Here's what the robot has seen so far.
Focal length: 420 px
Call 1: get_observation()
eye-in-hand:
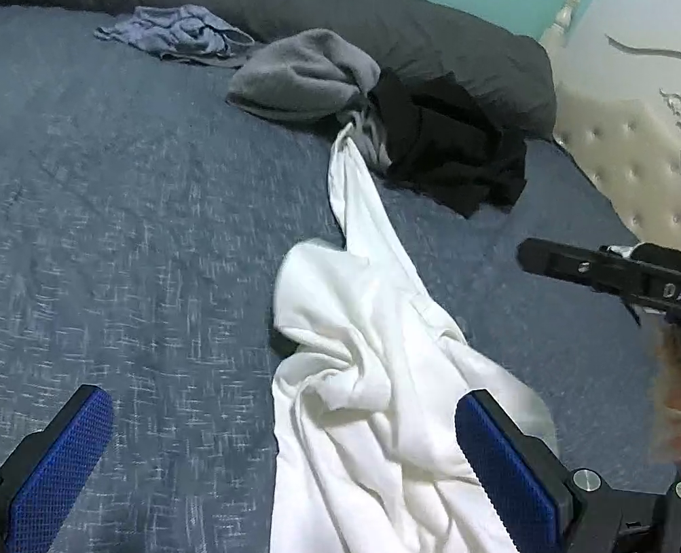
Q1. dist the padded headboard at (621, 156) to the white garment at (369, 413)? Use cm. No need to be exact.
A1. 124 cm

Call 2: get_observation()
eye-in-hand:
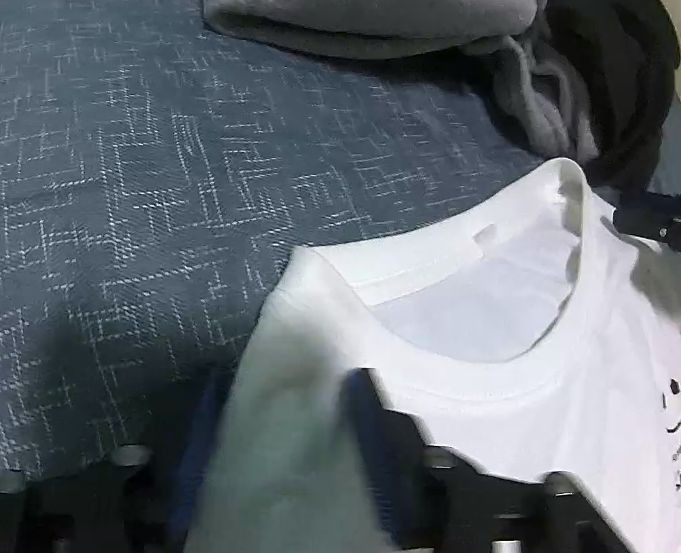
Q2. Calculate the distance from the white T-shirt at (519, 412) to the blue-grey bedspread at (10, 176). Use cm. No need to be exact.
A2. 21 cm

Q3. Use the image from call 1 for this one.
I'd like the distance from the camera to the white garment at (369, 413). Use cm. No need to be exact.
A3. 28 cm

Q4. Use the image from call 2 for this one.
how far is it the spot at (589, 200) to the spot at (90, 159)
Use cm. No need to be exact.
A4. 29 cm

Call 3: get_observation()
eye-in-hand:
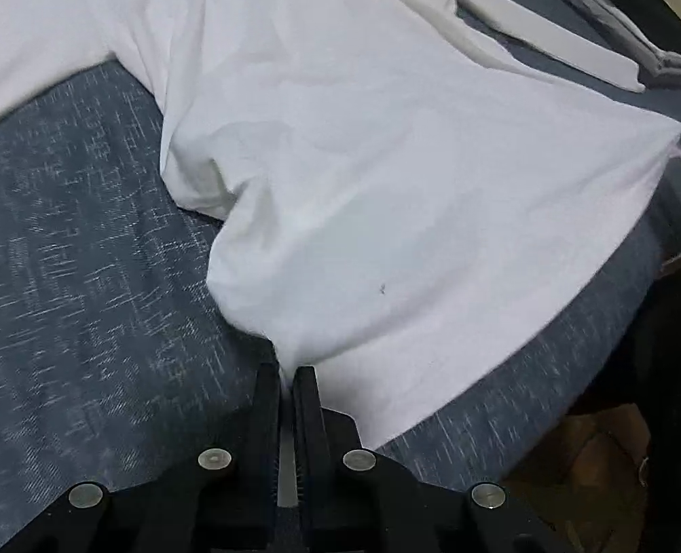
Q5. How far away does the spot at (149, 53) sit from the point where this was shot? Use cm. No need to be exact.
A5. 26 cm

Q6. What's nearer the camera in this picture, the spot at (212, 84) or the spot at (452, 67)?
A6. the spot at (212, 84)

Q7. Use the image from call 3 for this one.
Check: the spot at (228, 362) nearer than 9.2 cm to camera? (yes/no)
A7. no

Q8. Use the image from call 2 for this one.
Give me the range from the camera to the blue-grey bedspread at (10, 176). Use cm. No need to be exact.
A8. 11 cm

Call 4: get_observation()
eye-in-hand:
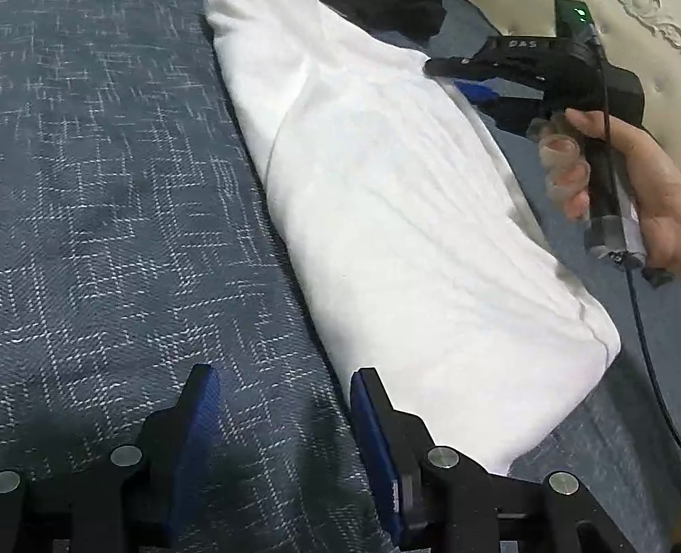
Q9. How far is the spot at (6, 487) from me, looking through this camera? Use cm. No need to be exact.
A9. 5 cm

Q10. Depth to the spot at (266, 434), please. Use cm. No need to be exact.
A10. 14 cm

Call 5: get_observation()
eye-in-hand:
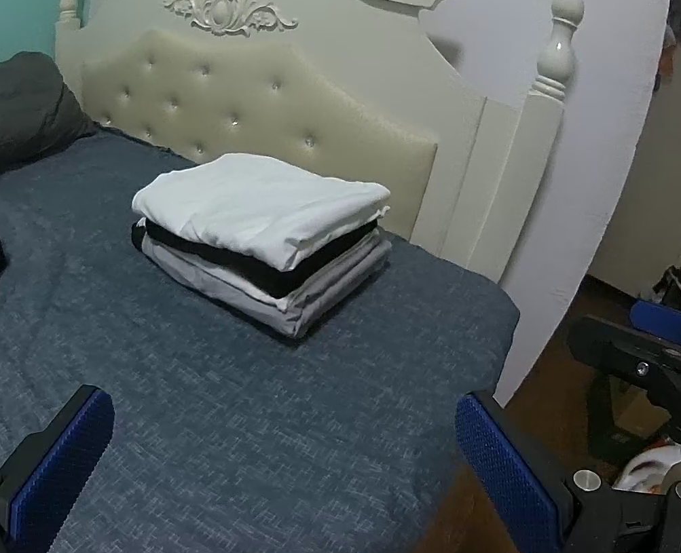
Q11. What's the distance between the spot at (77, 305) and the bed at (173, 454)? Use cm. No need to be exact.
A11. 31 cm

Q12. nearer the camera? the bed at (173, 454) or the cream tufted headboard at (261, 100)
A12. the bed

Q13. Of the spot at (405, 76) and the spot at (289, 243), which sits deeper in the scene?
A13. the spot at (405, 76)

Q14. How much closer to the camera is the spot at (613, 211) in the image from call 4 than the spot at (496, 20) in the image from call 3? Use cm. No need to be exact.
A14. 21 cm

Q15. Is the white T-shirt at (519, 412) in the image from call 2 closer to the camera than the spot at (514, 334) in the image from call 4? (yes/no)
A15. yes

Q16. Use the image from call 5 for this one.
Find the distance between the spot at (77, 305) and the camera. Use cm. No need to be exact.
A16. 55 cm

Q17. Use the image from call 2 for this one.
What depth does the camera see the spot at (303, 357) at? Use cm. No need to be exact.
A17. 13 cm

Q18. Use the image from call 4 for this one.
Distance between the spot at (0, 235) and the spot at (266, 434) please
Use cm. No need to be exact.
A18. 11 cm

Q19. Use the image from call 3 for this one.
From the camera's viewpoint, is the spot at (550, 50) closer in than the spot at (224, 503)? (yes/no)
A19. no

